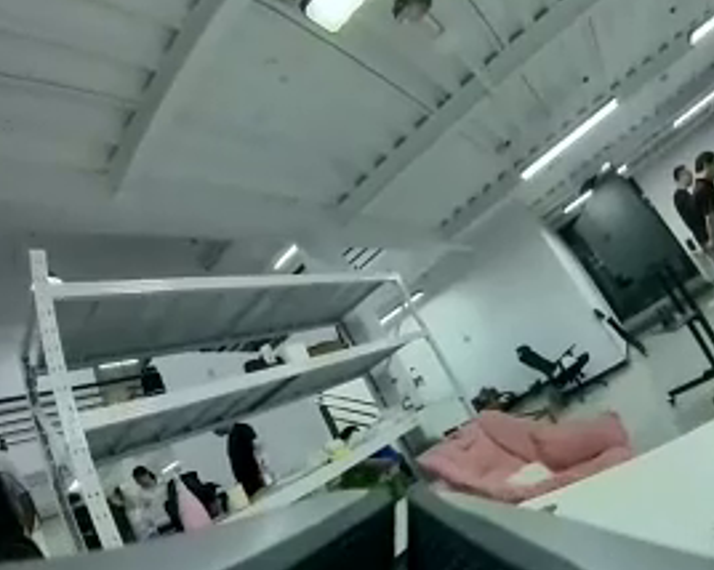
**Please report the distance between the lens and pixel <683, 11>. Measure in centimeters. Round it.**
approx. 275 cm

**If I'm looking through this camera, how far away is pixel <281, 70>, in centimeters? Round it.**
approx. 205 cm

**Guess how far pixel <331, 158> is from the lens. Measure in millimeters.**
approx. 2933 mm

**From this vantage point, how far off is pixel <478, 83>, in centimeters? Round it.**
approx. 270 cm

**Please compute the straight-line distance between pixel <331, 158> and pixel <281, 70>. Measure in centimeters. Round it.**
approx. 94 cm

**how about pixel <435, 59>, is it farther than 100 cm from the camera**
yes

